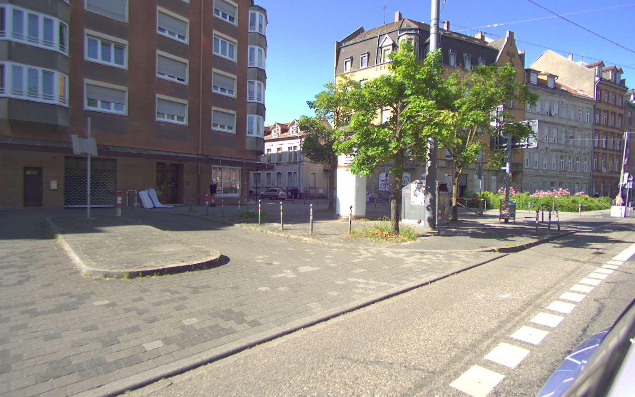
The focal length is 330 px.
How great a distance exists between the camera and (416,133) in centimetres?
1104

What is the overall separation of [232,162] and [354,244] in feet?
54.0

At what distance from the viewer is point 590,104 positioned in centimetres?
4675

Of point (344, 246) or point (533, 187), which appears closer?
point (344, 246)

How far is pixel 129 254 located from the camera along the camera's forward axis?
653 centimetres

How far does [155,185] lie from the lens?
949 inches

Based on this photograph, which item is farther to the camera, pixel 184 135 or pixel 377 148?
pixel 184 135

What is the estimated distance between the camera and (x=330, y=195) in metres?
19.6

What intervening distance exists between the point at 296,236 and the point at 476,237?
5688 millimetres

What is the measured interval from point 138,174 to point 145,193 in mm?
2243

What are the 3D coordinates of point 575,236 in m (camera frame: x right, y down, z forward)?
(9.65, 1.48, 12.08)

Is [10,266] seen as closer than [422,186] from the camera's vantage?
Yes

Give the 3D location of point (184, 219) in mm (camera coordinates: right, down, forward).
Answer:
(-5589, 1039, 14187)

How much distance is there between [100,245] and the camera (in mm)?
7327

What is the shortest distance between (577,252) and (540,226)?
251 inches

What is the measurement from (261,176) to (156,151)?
2911 centimetres

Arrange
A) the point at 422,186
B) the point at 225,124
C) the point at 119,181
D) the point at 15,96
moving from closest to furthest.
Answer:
1. the point at 422,186
2. the point at 15,96
3. the point at 119,181
4. the point at 225,124

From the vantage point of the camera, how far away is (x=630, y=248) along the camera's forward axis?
9.46 metres

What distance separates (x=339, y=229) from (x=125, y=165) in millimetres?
15335

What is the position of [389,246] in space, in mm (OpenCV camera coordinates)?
(2035, 1336, 8776)

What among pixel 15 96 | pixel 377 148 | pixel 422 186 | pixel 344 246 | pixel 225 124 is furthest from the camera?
pixel 225 124

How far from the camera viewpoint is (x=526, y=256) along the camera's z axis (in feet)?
26.6

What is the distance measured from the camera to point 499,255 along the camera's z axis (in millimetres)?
8257
